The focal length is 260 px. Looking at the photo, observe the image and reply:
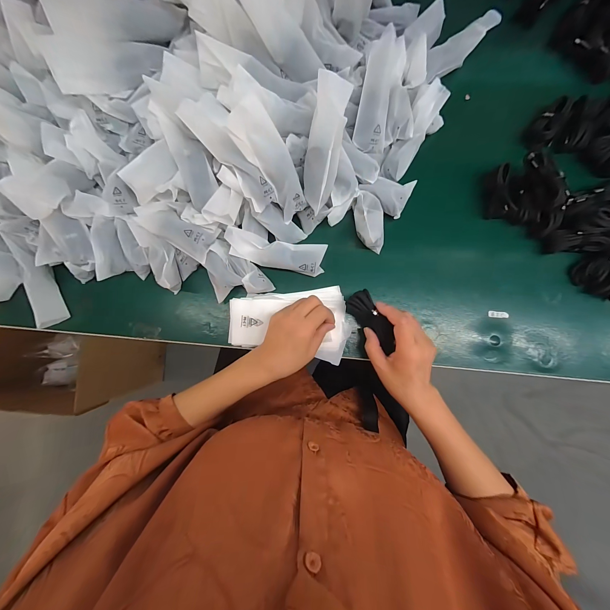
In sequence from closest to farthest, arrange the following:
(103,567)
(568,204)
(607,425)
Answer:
(103,567), (568,204), (607,425)

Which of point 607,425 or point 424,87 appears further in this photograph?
point 607,425

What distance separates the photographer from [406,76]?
1.289 ft

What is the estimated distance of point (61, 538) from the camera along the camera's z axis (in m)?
0.19

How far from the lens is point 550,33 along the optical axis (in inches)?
16.68

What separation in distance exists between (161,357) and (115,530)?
106.2cm

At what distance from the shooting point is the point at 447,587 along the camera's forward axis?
188 millimetres

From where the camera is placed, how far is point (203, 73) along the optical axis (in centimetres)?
32.0

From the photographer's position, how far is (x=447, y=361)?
391 millimetres

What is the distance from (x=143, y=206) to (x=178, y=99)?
14.5cm

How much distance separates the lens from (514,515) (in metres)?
0.30

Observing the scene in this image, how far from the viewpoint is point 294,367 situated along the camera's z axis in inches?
13.35

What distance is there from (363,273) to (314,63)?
29.2cm

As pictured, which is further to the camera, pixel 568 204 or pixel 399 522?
pixel 568 204

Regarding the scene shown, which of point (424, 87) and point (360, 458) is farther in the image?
point (424, 87)

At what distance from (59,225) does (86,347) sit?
22.23 inches

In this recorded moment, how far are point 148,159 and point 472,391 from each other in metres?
1.31

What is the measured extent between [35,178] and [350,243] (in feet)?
1.42

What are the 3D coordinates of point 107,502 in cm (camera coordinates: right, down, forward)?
(-16.8, 16.7, 22.0)

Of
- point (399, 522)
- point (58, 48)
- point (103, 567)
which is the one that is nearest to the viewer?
point (103, 567)

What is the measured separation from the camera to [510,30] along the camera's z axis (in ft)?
1.42

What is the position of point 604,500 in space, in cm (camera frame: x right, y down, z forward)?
(134.0, 87.4, 115.9)

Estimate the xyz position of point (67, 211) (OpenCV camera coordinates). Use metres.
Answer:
(-0.331, -0.131, 0.361)
